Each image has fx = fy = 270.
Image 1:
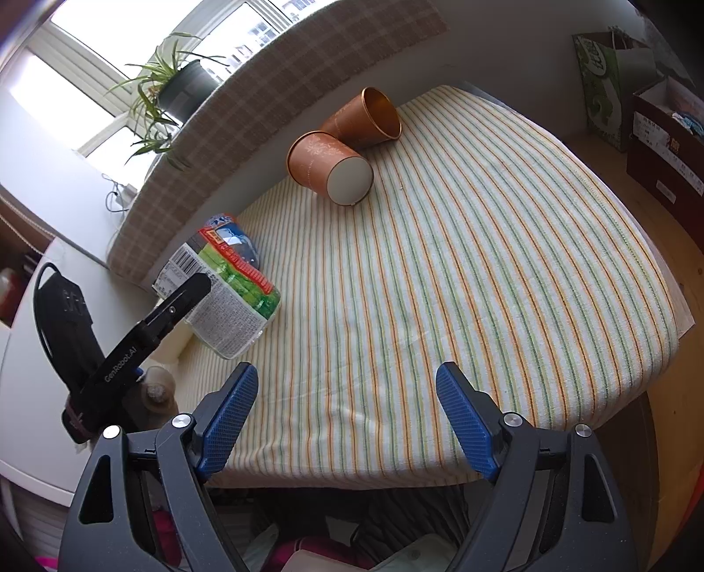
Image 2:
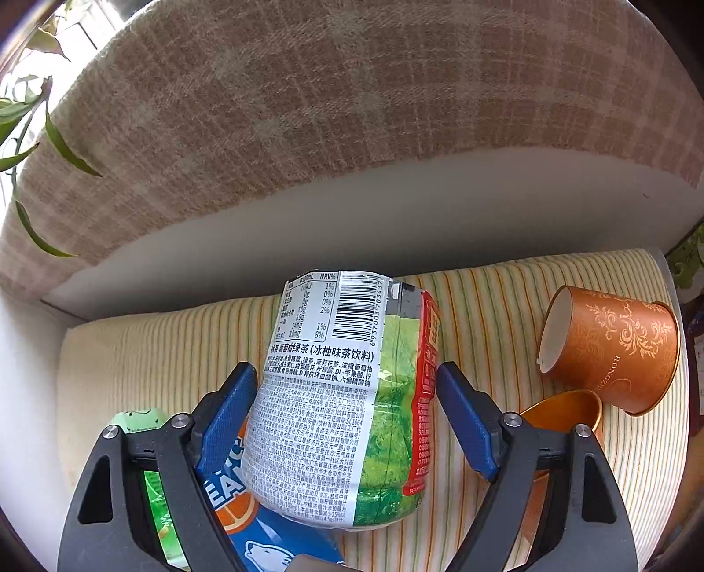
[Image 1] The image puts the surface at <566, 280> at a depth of 4.7 inches.
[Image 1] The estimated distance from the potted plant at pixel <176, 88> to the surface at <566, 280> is 26.9 inches.
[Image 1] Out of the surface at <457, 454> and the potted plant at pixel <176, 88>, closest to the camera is the surface at <457, 454>.
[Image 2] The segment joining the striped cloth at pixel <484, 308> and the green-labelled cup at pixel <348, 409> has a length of 4.6 inches.
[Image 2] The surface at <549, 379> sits 4.9 inches from the camera.
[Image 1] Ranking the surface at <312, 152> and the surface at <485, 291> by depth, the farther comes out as the surface at <312, 152>.
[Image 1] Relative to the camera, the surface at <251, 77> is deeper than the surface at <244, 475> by 4.0 inches.
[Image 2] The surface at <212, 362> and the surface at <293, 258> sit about 4.3 inches from each other.
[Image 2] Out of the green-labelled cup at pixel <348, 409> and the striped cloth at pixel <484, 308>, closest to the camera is the green-labelled cup.
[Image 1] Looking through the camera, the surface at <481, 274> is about 6.1 inches away.
